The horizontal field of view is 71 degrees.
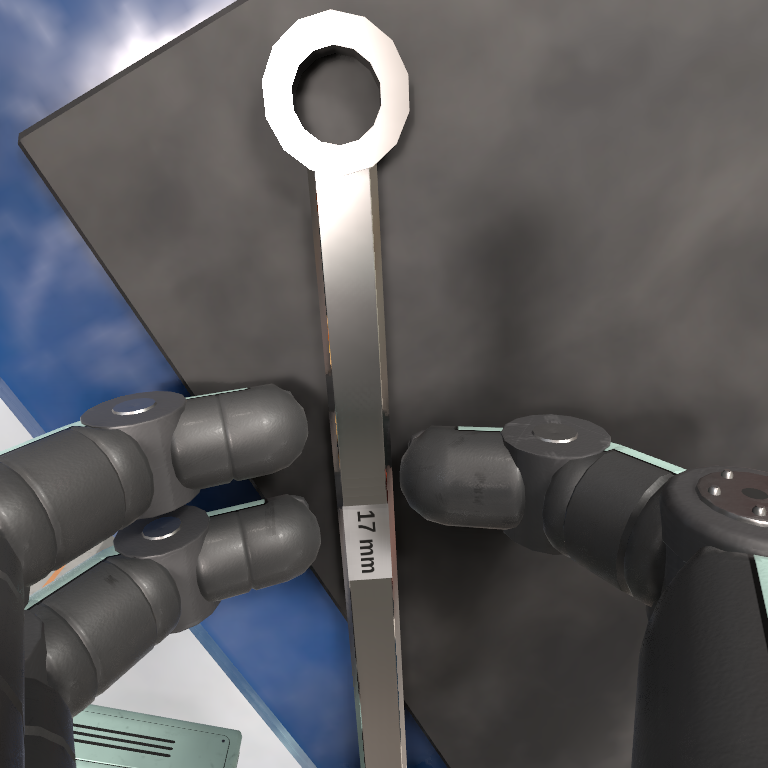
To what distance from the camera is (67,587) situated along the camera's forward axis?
0.350 feet

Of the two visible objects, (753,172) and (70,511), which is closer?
(70,511)

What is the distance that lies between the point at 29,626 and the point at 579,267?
13.7 cm

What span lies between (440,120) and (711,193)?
67 mm

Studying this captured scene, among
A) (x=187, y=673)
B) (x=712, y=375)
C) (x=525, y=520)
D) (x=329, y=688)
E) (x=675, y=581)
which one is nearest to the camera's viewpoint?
(x=675, y=581)

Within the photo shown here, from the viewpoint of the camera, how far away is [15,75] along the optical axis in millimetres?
117

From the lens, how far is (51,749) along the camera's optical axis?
8.0 centimetres

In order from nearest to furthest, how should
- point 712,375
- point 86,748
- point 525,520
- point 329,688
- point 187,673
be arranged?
point 525,520 < point 712,375 < point 329,688 < point 86,748 < point 187,673

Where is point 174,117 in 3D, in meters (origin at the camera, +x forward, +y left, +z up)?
(0.118, 0.046, 0.058)

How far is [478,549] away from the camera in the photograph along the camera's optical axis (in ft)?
0.518

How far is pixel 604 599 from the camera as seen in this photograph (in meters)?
0.166

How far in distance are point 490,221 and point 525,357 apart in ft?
0.116

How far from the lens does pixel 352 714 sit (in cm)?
18.1

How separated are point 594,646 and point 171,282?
165mm

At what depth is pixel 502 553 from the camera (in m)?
0.159

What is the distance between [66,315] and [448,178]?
99mm

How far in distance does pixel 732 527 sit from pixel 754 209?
0.289ft

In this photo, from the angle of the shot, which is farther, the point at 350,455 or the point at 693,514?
the point at 350,455

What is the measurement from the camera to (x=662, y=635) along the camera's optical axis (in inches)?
2.85

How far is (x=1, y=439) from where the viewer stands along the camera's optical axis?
1.508m

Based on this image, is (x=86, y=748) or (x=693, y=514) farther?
(x=86, y=748)

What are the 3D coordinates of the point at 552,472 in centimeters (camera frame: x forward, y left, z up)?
(11.4, -3.6, -1.9)

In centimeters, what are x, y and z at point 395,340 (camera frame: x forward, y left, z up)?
(13.6, -0.3, 1.1)
